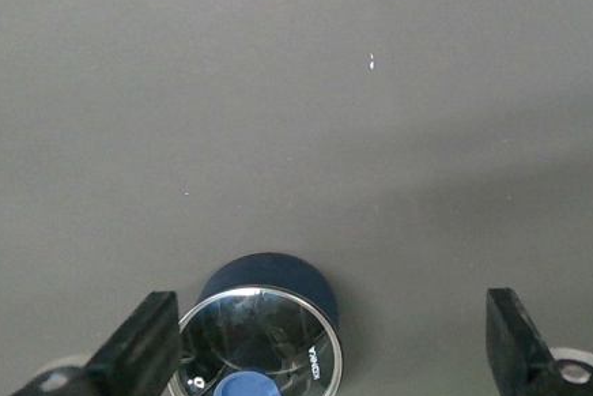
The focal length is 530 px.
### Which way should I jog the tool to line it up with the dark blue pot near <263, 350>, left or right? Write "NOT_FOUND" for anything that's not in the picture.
left

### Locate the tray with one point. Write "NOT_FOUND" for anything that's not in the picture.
NOT_FOUND

